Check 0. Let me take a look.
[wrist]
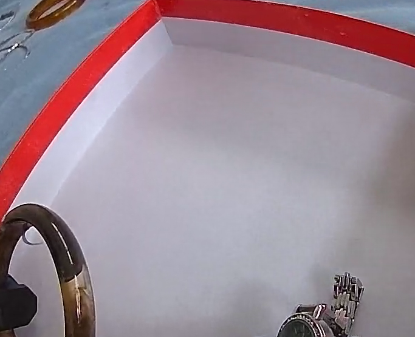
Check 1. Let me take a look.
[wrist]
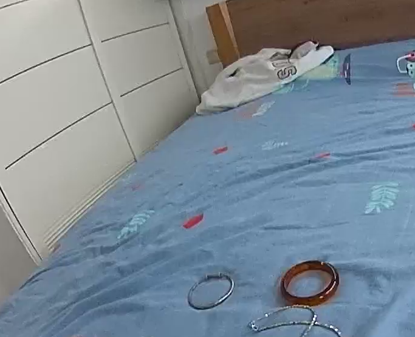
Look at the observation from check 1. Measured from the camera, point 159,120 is 201.4 cm away.
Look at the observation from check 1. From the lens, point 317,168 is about 74.7 cm away.
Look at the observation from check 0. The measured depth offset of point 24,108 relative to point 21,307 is 10.5 cm.
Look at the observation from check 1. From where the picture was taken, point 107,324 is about 54.4 cm away.
